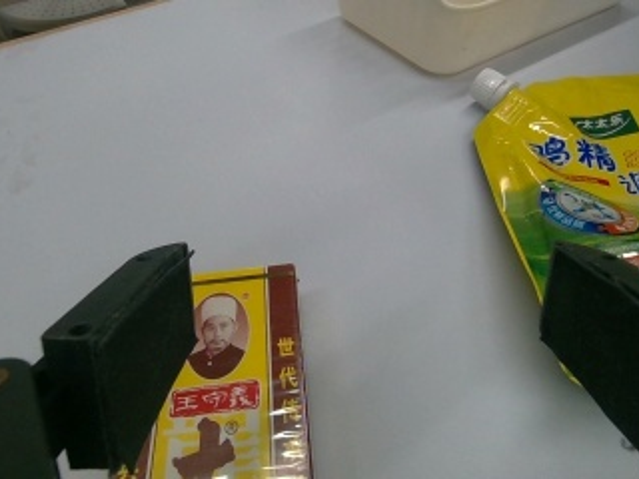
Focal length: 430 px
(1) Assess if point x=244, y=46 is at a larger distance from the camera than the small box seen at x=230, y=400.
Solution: Yes
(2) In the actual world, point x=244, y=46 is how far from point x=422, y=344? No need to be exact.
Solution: 26 centimeters
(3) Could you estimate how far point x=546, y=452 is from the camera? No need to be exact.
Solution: 14 centimeters
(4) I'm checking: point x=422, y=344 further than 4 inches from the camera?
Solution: Yes
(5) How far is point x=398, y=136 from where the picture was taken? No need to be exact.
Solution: 25 centimeters
